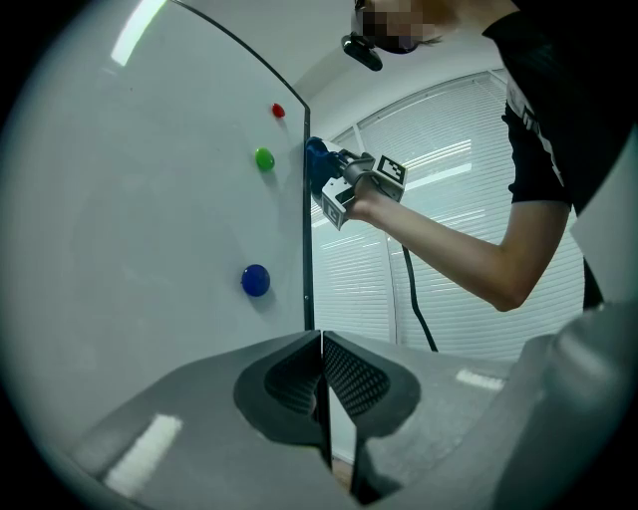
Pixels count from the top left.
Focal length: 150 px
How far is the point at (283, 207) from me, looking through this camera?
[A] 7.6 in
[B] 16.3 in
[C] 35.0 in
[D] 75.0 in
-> A
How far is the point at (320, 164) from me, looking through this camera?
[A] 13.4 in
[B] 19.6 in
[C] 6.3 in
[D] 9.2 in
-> D
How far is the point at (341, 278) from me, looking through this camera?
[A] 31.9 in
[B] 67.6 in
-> A
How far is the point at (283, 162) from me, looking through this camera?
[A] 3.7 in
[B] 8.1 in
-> B
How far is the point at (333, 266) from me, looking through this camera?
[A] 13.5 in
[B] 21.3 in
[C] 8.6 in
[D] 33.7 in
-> D
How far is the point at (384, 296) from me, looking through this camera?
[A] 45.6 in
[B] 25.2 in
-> B
